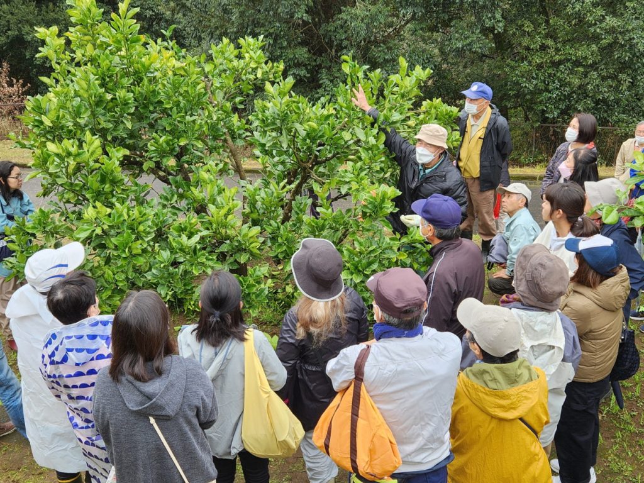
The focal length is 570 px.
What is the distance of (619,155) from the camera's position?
6598 mm

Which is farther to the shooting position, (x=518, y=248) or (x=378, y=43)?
(x=378, y=43)

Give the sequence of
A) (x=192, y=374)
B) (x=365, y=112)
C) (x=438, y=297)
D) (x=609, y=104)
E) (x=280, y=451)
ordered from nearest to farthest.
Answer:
(x=192, y=374) → (x=280, y=451) → (x=438, y=297) → (x=365, y=112) → (x=609, y=104)

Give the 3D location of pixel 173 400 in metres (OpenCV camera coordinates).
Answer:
(-0.59, 0.63, 2.26)

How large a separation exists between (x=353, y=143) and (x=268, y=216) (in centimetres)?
100

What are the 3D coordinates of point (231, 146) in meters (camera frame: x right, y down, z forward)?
(-0.84, -0.88, 5.33)

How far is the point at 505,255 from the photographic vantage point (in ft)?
16.7

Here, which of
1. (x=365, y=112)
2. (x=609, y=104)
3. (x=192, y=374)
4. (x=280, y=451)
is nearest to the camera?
(x=192, y=374)

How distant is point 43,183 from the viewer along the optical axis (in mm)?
4078

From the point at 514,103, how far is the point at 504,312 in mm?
12757

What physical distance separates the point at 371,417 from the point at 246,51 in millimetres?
3716

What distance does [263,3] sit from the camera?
1247cm

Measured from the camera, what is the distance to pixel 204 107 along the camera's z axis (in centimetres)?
482

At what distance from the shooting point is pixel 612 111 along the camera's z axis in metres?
12.8

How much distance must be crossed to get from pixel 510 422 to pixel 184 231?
2328mm

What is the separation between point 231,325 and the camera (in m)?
2.72

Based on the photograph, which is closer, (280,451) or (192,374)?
(192,374)

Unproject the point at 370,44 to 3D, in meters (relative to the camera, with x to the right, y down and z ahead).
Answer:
(1.10, -4.52, 13.12)

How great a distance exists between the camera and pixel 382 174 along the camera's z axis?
185 inches

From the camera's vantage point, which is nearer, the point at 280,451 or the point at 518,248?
the point at 280,451

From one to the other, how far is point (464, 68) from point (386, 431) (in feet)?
43.7

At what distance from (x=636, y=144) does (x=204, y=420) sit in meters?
5.61

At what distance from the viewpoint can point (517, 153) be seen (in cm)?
1427
